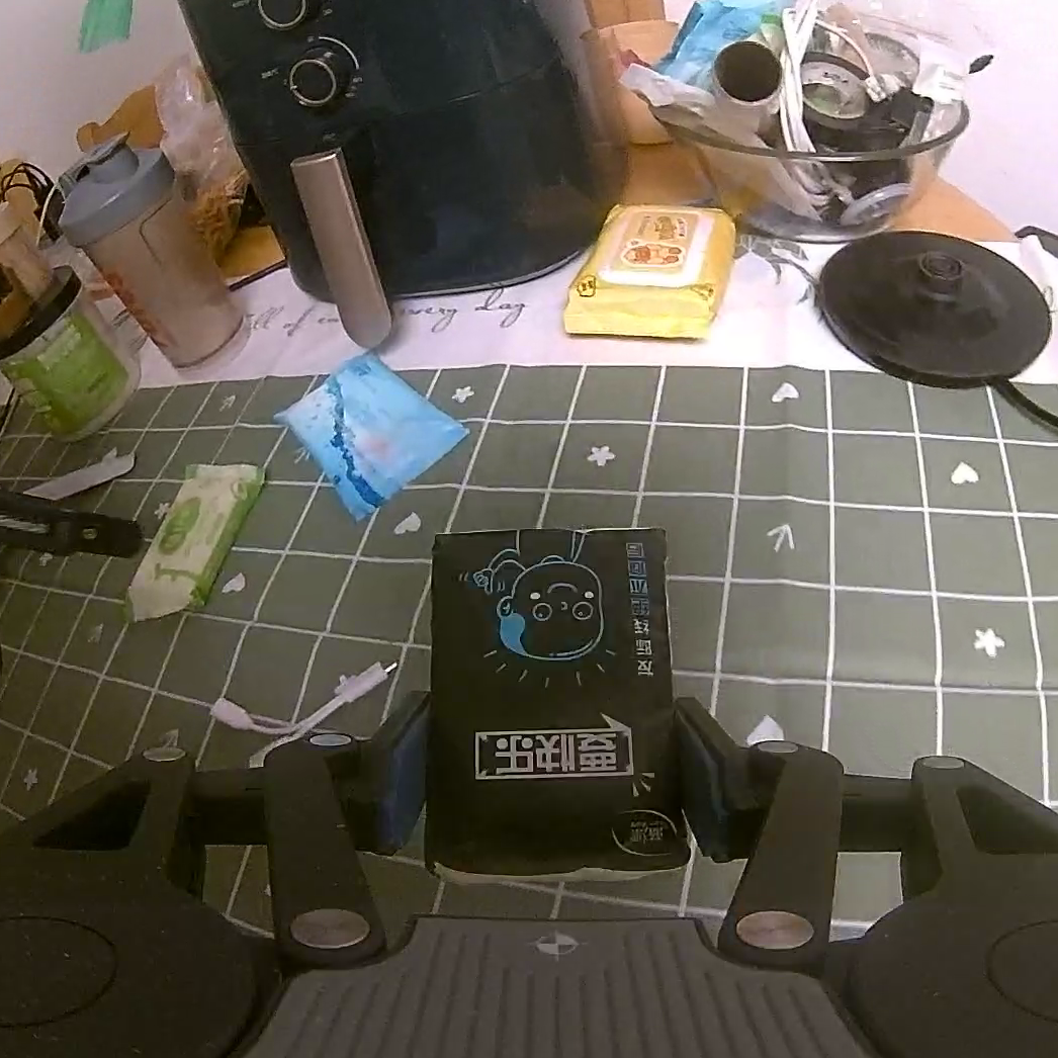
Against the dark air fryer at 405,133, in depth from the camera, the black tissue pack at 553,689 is closer.
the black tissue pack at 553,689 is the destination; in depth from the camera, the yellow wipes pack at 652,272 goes closer
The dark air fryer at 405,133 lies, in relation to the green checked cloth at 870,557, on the left side of it in the image.
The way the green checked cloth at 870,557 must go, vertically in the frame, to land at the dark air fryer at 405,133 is up.
